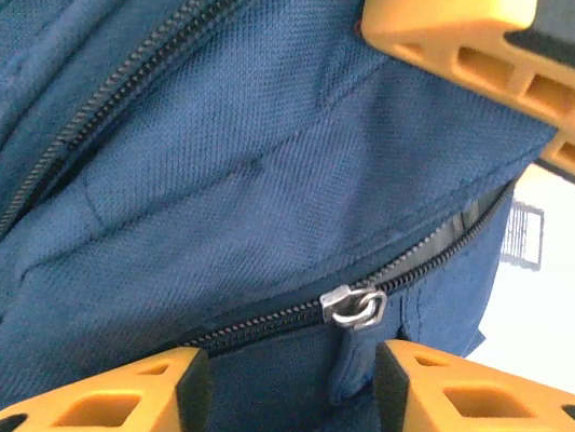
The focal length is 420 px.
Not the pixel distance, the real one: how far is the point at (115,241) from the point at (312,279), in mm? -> They're about 42mm apart.
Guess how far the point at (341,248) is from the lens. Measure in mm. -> Depth: 94mm.
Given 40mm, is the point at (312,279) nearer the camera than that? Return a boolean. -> False
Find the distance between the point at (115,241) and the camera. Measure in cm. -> That's 8.5cm.
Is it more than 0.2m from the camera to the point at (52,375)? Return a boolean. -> False
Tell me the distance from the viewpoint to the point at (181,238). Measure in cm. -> I'd estimate 8.6cm.
